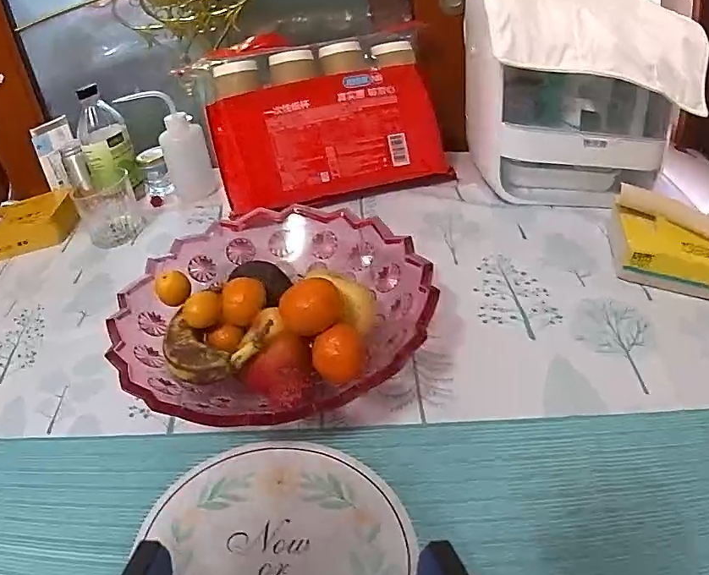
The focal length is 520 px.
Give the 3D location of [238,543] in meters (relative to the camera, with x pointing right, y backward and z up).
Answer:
(-0.079, -0.317, -0.174)

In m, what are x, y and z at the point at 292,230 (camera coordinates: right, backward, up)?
(-0.062, -0.524, 0.059)

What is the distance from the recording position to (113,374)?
0.454m

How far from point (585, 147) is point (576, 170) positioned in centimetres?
4.9

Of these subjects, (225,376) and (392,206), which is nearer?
(225,376)

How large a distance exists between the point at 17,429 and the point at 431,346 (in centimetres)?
40.1

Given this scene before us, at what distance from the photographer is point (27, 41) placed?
2.135ft

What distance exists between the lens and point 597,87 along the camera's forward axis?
54.1 cm

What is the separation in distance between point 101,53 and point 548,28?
0.637 metres

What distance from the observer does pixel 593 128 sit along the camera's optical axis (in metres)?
0.567

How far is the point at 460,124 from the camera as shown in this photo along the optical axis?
0.767 metres

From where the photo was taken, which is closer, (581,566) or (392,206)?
(581,566)

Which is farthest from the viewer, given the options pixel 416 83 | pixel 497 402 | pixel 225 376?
pixel 416 83

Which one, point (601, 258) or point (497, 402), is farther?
point (601, 258)

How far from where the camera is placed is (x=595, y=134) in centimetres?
55.8

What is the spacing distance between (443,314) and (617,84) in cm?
37.2

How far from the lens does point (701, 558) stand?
28.0 centimetres

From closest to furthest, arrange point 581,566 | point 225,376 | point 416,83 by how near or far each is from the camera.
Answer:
point 581,566
point 225,376
point 416,83

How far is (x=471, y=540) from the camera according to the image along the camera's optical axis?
12.27 inches

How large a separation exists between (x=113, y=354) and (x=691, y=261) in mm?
572

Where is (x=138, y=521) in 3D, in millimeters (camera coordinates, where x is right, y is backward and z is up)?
(-161, -330, -169)

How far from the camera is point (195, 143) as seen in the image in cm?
67.3

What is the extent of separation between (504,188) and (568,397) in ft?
1.031
